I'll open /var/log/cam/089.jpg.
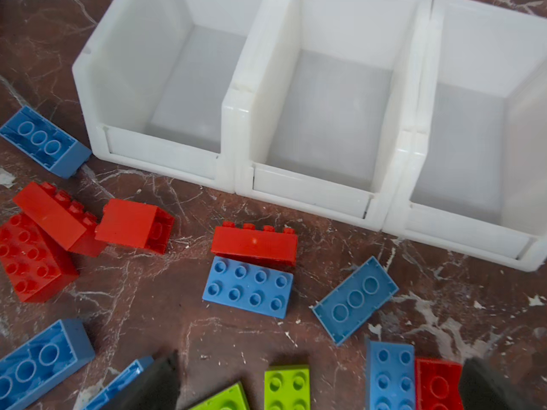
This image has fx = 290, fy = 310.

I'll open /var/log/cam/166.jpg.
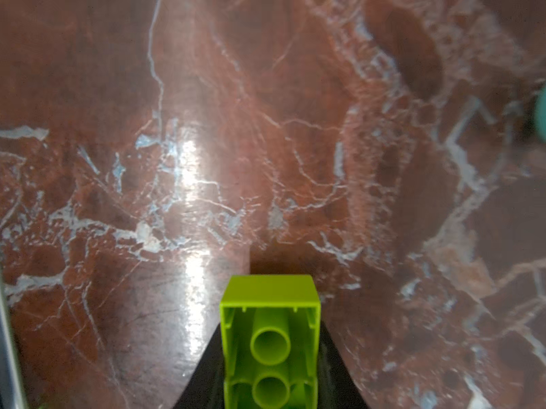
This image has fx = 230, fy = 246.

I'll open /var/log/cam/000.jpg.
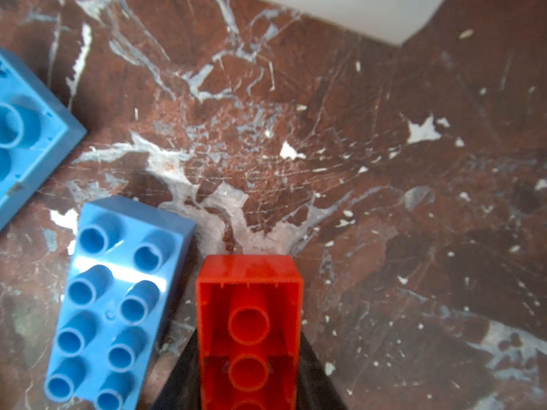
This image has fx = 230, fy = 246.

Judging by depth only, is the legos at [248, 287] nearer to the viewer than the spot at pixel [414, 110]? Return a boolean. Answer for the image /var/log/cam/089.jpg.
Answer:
False
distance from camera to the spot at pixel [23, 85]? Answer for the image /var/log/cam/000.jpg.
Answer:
About 6.7 cm.
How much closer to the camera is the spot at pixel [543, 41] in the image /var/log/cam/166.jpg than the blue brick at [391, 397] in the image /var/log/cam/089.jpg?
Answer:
11.2 cm.
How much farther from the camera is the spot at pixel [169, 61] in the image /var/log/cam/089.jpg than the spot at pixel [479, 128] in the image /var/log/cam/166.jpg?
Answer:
22.0 cm.
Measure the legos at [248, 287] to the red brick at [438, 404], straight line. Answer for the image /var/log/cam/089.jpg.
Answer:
About 15.5 cm.
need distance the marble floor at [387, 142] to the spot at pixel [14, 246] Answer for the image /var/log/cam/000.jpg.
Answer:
About 14.9 cm.
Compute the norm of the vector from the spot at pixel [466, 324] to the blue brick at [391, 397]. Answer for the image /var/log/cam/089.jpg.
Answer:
About 8.6 cm.
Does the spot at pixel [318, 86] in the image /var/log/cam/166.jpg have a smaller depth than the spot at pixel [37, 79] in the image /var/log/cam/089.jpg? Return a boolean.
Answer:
True
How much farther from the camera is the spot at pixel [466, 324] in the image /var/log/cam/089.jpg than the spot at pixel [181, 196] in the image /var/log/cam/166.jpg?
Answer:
11.8 cm.
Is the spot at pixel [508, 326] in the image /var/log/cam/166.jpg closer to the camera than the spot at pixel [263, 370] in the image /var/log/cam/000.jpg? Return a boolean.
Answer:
False
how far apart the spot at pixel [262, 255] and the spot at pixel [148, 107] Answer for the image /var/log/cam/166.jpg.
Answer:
About 7.4 cm.
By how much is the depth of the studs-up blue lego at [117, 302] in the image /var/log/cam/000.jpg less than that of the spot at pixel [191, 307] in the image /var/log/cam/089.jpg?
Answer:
17.8 cm.
